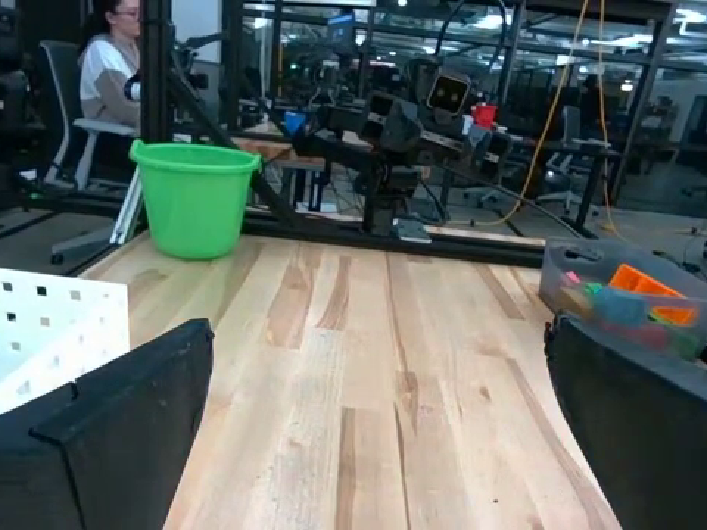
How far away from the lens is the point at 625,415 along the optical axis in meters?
0.082

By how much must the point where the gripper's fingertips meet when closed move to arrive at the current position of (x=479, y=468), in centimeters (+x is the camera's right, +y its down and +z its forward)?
(8.1, 12.7, 23.3)

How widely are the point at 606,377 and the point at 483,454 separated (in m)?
0.301

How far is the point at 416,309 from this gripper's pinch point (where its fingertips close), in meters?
0.474

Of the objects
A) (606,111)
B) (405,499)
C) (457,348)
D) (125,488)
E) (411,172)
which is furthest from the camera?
(606,111)

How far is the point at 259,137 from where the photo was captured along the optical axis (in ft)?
6.025

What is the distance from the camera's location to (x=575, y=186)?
4.485m

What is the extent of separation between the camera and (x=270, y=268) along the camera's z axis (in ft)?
2.104

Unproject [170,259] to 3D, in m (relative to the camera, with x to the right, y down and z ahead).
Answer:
(-0.242, -0.007, 0.626)

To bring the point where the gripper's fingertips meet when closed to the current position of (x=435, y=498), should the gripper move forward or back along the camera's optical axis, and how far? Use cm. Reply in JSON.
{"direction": "forward", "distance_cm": 20.3}

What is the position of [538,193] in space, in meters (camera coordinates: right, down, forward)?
(1.735, -0.673, 4.534)

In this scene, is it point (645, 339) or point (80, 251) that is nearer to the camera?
point (645, 339)

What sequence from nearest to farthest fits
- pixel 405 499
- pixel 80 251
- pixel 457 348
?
pixel 405 499
pixel 457 348
pixel 80 251

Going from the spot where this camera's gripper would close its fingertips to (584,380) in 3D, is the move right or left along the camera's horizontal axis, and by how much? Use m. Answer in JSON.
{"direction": "right", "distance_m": 0.036}

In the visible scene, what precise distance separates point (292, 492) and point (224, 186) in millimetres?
397

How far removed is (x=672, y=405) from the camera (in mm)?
72

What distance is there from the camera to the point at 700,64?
4.458 m

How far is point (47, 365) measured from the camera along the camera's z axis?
0.219 m

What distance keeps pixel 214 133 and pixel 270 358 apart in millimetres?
415

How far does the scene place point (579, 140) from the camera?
4.289 metres

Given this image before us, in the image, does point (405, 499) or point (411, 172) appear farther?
point (411, 172)

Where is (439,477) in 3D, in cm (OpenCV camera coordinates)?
(5.9, 14.6, 33.0)

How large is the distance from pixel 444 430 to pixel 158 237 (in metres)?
0.442

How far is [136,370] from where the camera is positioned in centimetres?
7.7

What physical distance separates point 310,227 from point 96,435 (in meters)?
0.717

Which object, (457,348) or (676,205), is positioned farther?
(676,205)

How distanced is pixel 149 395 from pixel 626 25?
17.817ft
